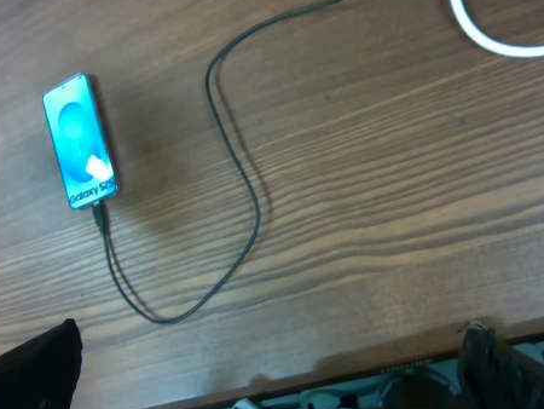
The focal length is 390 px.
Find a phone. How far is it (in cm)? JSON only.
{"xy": [85, 161], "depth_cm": 44.0}
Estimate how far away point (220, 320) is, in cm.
40.0
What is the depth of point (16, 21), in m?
0.486
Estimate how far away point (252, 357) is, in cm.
39.0
